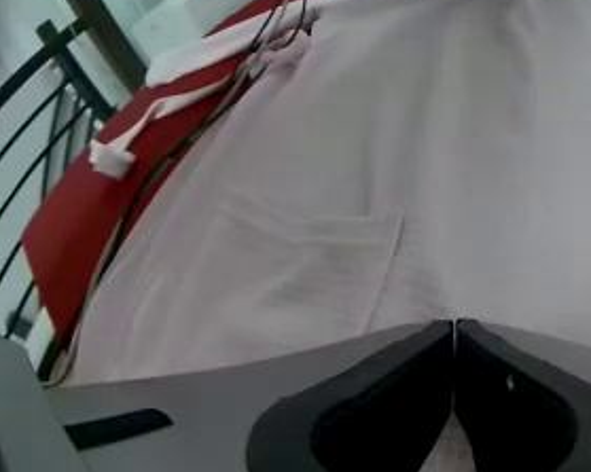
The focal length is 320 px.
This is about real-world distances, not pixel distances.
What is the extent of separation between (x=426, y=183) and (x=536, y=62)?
4.45 inches

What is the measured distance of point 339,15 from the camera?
292mm

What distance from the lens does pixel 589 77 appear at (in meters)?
0.108

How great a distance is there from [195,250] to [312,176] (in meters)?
0.081

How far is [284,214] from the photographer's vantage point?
7.01 inches

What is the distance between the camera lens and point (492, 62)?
153mm

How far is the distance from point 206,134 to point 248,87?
6.9cm

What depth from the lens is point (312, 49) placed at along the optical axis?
0.265 metres

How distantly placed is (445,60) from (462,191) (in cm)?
11.5

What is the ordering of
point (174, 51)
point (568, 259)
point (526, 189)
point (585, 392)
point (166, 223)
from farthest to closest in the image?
point (174, 51)
point (166, 223)
point (526, 189)
point (568, 259)
point (585, 392)

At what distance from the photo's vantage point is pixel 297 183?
18.5 cm

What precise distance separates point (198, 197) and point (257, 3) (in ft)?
1.909

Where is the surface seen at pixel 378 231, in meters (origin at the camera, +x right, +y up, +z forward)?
(0.035, 0.001, 0.140)

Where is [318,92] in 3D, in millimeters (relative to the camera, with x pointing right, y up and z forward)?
(11, 104, 226)

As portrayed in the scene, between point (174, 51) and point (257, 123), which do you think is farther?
point (174, 51)

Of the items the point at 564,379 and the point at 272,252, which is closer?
the point at 564,379

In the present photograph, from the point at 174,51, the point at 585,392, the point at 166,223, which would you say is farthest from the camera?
the point at 174,51

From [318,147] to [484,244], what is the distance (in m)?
0.117

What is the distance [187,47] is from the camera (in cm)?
48.7

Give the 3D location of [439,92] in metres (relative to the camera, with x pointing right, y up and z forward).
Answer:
(0.080, 0.085, 0.164)

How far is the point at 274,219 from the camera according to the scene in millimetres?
181

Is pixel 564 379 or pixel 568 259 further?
pixel 568 259

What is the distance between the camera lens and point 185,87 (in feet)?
1.384
